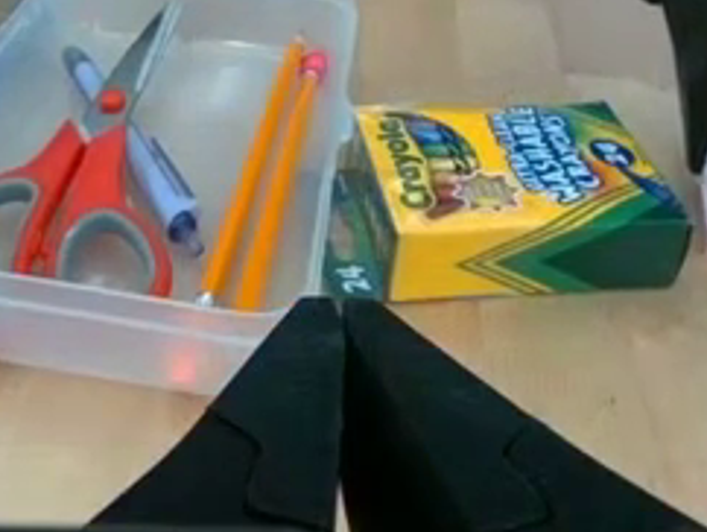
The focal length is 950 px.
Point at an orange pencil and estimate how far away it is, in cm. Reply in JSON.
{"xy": [264, 241], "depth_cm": 30.6}
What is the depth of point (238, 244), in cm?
31.3
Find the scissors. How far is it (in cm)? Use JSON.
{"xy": [71, 182], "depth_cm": 32.7}
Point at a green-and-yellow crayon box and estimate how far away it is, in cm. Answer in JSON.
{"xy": [498, 203], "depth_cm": 30.1}
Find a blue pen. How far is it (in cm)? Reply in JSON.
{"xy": [167, 191], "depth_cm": 31.5}
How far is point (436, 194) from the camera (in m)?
0.305
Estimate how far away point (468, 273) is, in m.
0.299
